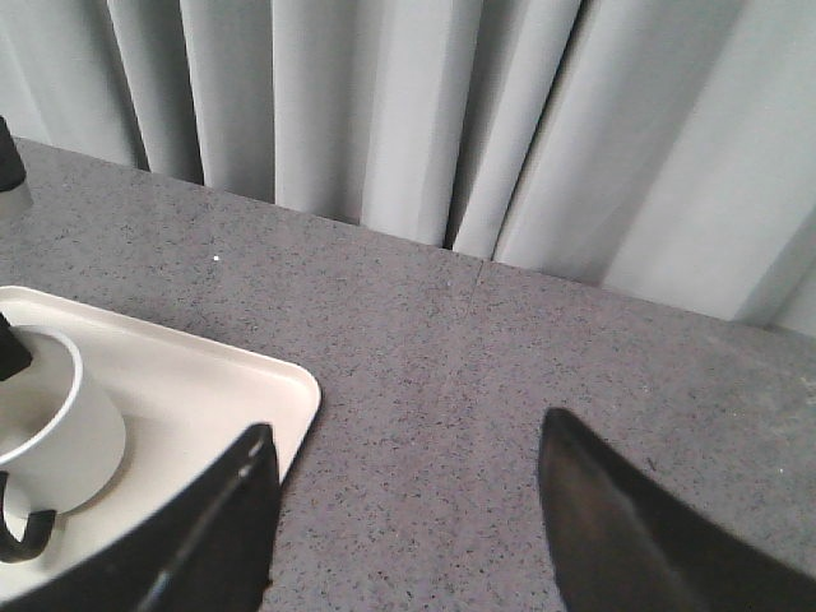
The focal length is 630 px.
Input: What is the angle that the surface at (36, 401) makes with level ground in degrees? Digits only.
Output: 88
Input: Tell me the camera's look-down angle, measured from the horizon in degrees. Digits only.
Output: 44
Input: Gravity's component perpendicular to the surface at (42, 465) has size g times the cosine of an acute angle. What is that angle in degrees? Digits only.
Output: 88
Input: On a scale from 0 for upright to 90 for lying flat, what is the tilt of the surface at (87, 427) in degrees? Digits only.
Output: 2
